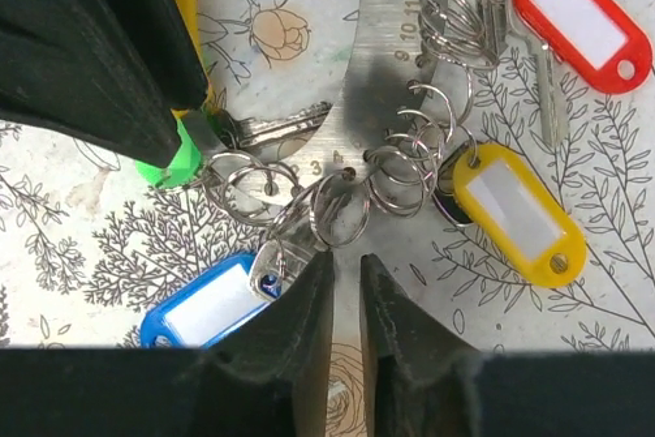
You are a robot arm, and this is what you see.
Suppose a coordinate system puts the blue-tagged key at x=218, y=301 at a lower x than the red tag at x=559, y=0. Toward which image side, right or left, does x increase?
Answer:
right
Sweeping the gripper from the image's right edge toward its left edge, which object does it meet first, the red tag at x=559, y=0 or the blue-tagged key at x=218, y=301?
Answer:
the red tag
